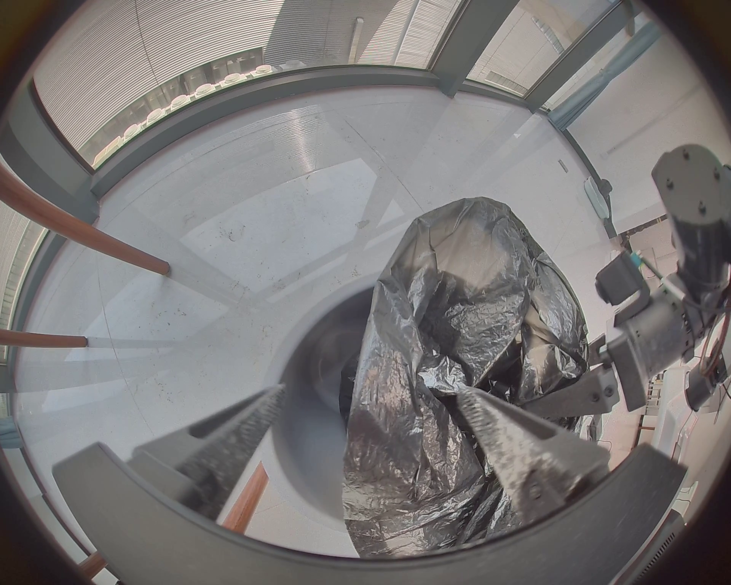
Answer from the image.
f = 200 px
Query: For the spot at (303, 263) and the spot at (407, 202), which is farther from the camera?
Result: spot at (407, 202)
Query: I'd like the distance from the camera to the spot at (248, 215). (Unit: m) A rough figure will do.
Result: 0.35
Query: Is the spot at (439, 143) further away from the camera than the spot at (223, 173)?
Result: yes
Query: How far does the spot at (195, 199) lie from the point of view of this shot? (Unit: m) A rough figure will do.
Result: 0.32
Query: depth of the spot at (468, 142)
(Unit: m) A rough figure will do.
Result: 0.56
